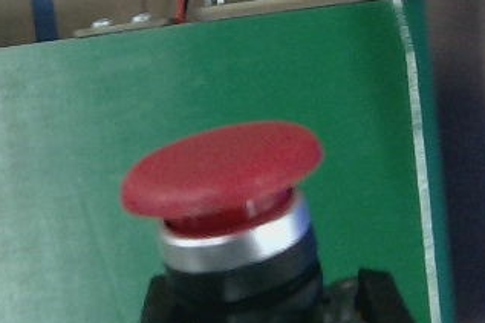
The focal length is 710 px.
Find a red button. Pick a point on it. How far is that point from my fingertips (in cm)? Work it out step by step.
Where the fingertips would meet: at (268, 317), depth ~ 16.0 cm
Red button: at (224, 179), depth ~ 13.5 cm
Ahead = object depth - fingertip depth = 13.5 - 16.0 = -2.5 cm
Right of the fingertips ~ -1.0 cm
Down from the fingertips ~ -3.5 cm
Straight-line distance = sqrt(ahead**2 + right**2 + down**2) = sqrt((-2.5)**2 + (-1.0)**2 + (-3.5)**2) = 4.4 cm
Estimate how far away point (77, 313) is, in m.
0.26
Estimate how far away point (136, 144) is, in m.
0.26
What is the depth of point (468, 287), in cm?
32.1
